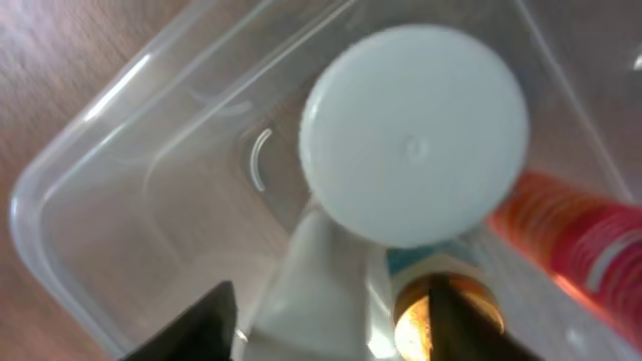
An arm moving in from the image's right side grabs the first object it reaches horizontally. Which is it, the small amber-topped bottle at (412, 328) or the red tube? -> the red tube
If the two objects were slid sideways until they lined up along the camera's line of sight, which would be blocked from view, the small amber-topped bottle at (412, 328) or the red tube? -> the small amber-topped bottle
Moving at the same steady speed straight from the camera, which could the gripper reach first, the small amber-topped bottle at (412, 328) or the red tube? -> the red tube
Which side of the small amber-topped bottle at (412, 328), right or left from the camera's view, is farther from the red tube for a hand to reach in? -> left
